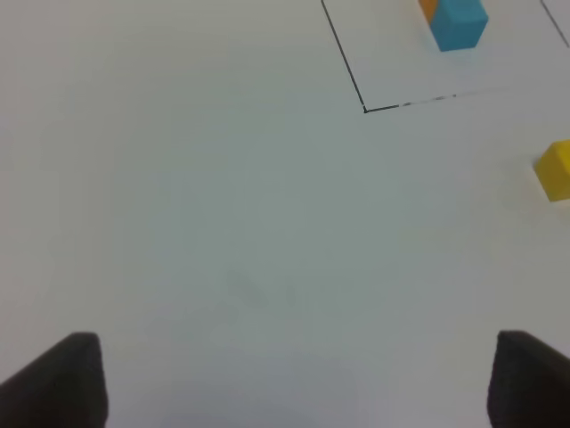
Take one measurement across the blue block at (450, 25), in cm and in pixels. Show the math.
Real size ~ 5.6 cm
Endpoints: (430, 25), (485, 25)
Apparent size = 485 - 430 = 55 px
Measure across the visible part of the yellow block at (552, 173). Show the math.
Real size ~ 5.0 cm
Endpoints: (552, 144), (552, 201)
Apparent size = 201 - 144 = 57 px
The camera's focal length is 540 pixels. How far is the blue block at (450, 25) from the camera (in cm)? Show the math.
Distance = focal length * real size / apparent size = 540 * 5.6 / 55 = 55.0 cm
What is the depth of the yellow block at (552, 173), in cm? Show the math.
Distance = focal length * real size / apparent size = 540 * 5.0 / 57 = 47.4 cm
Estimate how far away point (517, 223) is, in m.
0.47
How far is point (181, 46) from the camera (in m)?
0.55
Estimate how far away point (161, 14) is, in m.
0.57
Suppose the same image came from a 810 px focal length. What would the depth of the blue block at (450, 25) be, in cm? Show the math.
Distance = focal length * real size / apparent size = 810 * 5.6 / 55 = 82.5 cm
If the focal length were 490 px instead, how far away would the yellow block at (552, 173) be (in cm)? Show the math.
Distance = focal length * real size / apparent size = 490 * 5.0 / 57 = 43.0 cm
